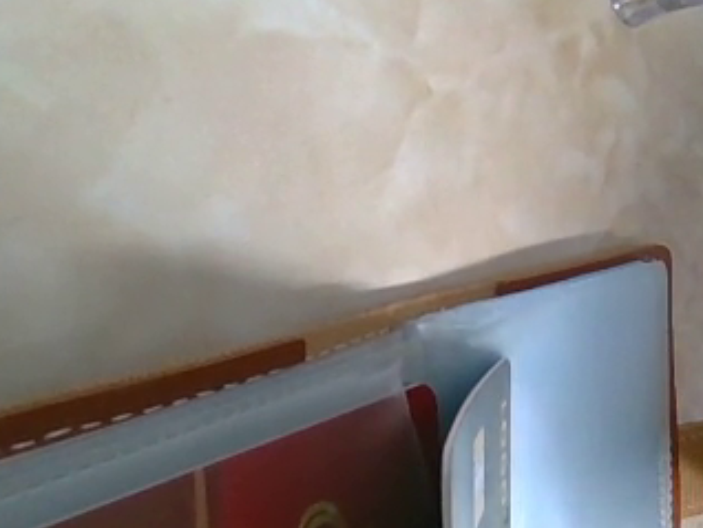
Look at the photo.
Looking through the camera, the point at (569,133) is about 147 millimeters away.
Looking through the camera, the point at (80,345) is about 83 millimeters away.
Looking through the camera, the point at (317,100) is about 105 millimeters away.
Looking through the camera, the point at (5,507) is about 65 millimeters away.
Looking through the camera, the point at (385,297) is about 113 millimeters away.
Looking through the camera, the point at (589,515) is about 136 millimeters away.
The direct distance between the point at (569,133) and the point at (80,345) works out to 93 millimeters.
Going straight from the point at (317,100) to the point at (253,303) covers 25 millimeters.
